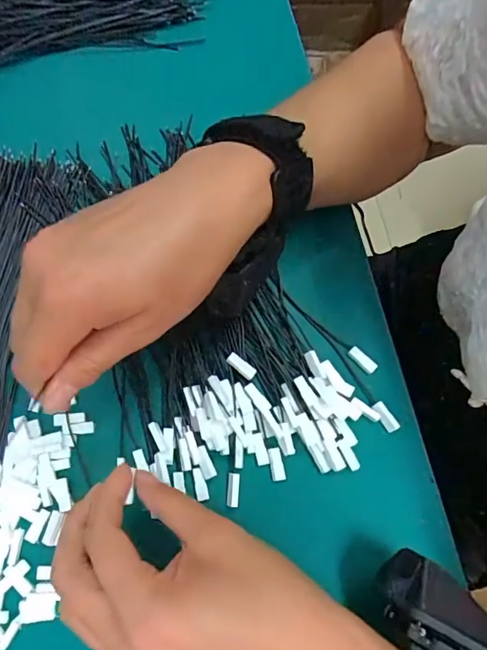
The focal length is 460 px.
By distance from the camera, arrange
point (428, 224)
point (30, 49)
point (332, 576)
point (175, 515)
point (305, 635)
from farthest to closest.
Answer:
1. point (428, 224)
2. point (30, 49)
3. point (332, 576)
4. point (175, 515)
5. point (305, 635)

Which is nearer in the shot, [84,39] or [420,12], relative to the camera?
[420,12]

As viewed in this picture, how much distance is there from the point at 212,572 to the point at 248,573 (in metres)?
0.017

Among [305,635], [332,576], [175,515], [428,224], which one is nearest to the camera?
[305,635]

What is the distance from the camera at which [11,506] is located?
0.810 ft

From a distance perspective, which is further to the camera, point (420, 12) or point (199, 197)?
point (420, 12)

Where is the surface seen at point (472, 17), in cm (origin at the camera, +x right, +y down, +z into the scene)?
(10.9, -14.8, 25.6)

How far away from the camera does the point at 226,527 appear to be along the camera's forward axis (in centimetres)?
20.8

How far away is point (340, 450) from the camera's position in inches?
11.10

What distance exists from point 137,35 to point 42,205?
0.163m

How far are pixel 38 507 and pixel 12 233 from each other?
0.605 ft

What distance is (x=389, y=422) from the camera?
290 mm

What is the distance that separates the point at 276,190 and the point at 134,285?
8.8cm

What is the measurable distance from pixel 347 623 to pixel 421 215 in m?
0.570

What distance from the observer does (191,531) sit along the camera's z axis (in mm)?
203

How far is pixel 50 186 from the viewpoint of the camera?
31.9 cm

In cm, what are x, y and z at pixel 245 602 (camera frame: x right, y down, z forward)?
(0.0, 11.7, 18.3)

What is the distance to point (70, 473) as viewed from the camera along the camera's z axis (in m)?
0.262

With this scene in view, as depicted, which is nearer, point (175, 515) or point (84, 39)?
point (175, 515)

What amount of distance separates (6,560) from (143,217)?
0.685 ft

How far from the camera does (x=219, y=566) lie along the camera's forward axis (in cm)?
18.9

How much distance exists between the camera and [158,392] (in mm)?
285

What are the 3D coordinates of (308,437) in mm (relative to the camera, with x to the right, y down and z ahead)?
(37, 69, 276)
